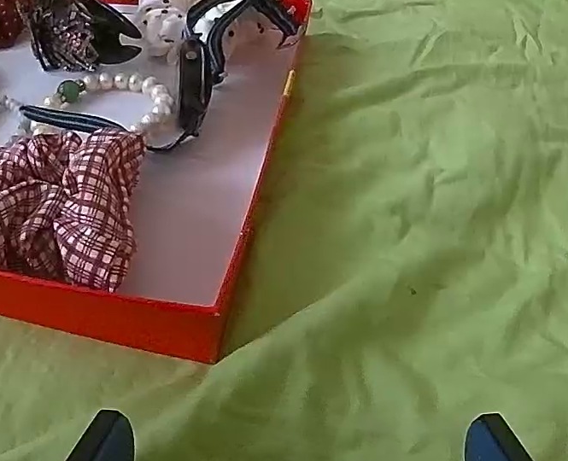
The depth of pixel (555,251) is 22 cm.
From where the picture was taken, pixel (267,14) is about 28 cm away.
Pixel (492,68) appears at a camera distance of 33 cm.
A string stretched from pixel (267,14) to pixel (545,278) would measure 20 cm.
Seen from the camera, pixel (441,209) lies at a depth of 23 cm.
